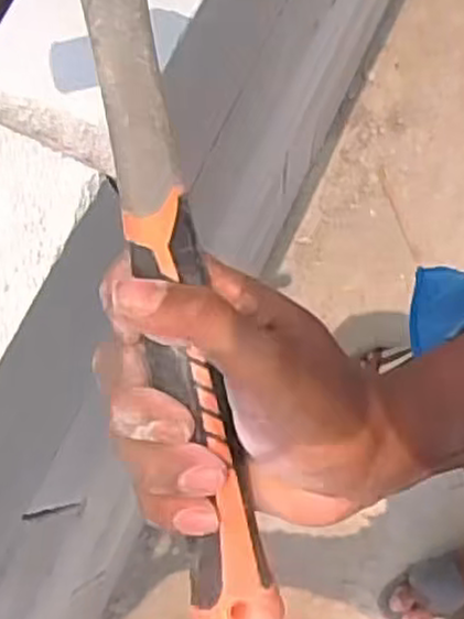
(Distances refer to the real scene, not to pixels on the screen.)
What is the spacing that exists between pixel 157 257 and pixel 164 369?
0.04 meters

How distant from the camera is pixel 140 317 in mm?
293

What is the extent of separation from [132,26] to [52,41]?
0.16 metres

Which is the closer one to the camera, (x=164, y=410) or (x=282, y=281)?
(x=164, y=410)

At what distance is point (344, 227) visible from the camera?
145.6cm

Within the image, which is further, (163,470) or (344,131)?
(344,131)

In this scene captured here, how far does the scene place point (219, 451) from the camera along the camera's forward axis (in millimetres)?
317

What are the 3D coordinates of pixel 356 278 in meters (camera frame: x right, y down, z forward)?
(0.231, -0.058, 1.451)

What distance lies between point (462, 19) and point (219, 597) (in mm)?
1478

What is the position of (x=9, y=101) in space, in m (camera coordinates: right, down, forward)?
(-0.124, -0.116, 0.435)

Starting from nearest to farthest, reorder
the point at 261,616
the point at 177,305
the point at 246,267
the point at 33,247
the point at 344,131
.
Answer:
the point at 177,305 < the point at 261,616 < the point at 33,247 < the point at 246,267 < the point at 344,131

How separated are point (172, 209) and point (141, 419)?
8.0 centimetres

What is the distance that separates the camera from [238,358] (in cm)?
28.9

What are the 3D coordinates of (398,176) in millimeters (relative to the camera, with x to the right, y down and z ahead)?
(319, -254, 1475)

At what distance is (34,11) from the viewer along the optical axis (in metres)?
0.43

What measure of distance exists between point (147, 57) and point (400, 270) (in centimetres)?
120.2

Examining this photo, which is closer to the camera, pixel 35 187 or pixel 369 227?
pixel 35 187

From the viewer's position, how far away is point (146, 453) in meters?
0.31

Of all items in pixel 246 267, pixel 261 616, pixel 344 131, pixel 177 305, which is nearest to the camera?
pixel 177 305

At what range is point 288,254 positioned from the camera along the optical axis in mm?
1454

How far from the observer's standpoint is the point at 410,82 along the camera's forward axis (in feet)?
4.97

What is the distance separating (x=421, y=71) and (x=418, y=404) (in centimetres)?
133.9

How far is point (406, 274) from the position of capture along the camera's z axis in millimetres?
1445
